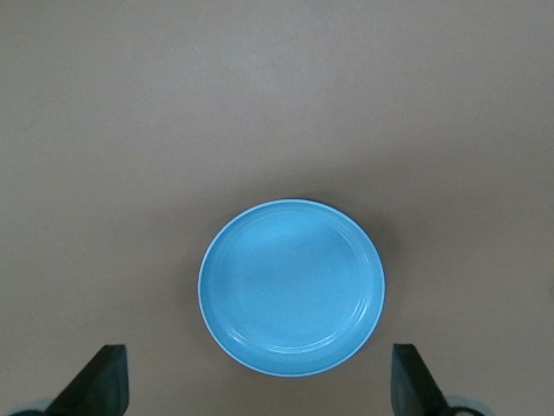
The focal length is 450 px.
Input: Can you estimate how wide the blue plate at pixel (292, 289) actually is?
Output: 0.196m
